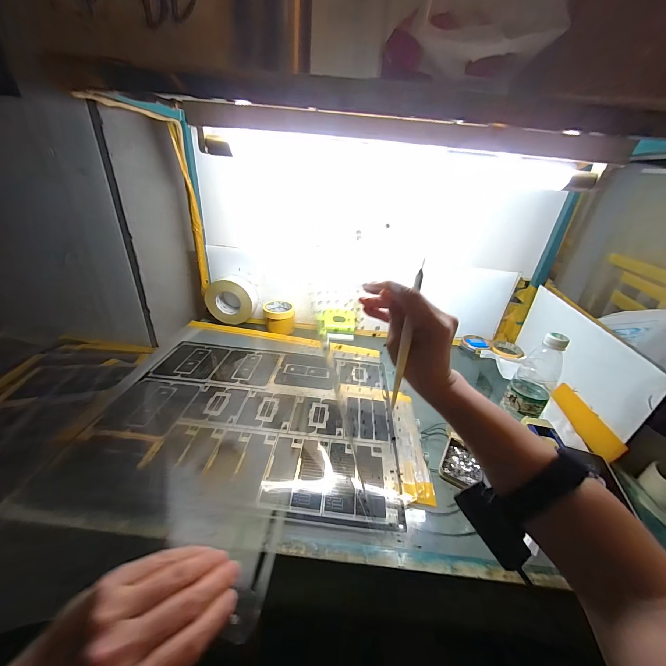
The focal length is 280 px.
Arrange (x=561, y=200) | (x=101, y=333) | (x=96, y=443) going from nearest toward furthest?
1. (x=96, y=443)
2. (x=561, y=200)
3. (x=101, y=333)

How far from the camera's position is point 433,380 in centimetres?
28.5

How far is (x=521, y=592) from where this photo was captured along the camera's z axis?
51.8 centimetres

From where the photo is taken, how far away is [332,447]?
1.703ft

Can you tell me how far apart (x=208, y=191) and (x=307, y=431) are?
0.85m

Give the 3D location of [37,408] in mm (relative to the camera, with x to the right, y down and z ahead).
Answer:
(-827, 211, 796)

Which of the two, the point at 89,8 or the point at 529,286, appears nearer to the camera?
the point at 89,8

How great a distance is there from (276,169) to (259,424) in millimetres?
827

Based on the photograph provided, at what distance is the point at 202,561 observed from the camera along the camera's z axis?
0.745ft

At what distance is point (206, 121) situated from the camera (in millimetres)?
426

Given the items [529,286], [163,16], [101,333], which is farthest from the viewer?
[101,333]

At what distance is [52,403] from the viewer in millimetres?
821

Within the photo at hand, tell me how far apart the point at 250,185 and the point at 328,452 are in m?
0.89

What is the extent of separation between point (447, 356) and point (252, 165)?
946 millimetres

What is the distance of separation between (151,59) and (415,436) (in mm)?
745

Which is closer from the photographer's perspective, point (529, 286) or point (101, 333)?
point (529, 286)

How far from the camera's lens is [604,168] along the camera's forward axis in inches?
16.59

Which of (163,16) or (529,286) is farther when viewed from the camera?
(529,286)

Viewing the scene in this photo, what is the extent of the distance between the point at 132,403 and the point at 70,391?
538mm

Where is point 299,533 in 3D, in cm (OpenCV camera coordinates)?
(-4.7, 28.2, 39.9)

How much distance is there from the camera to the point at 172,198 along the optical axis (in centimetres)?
85.9

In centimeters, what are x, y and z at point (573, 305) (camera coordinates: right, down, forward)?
(58.0, -6.6, 68.6)

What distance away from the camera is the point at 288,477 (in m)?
0.46
